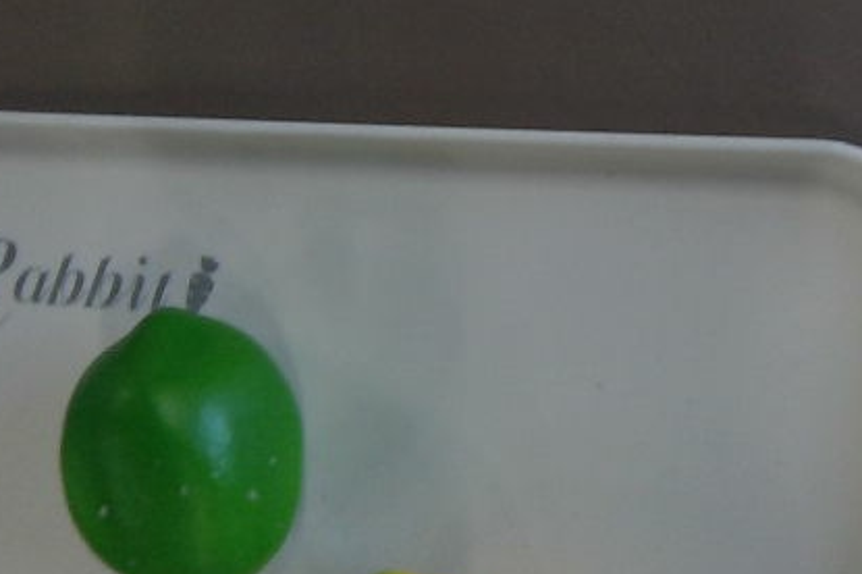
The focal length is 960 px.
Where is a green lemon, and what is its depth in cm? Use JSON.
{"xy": [181, 446], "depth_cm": 21.9}
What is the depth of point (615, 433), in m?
0.250
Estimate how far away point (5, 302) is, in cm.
27.3
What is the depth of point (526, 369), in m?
0.252
